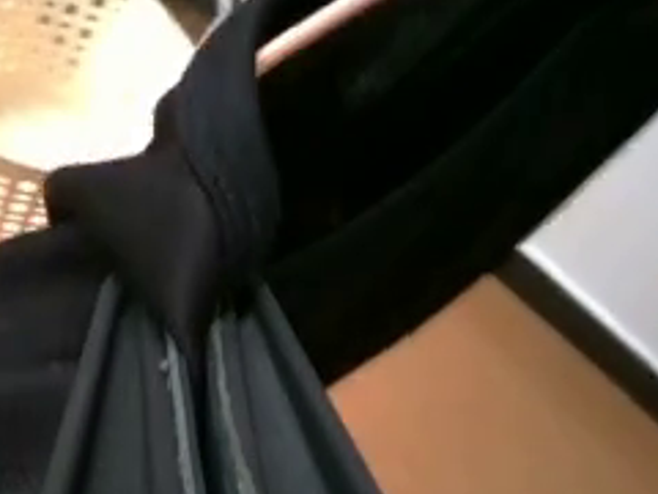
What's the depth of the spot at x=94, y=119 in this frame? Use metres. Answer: approx. 1.31 meters
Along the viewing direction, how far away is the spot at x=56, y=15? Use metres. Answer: approx. 1.24 meters
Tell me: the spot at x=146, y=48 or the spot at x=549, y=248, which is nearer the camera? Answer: the spot at x=146, y=48
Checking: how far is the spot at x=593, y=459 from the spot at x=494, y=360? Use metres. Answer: approx. 0.23 meters
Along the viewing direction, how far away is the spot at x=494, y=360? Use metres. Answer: approx. 1.62 meters
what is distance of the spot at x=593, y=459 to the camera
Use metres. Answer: approx. 1.61 meters
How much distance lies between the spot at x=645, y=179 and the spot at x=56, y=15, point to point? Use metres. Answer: approx. 0.89 meters
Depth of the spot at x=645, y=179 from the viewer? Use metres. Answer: approx. 1.45 meters
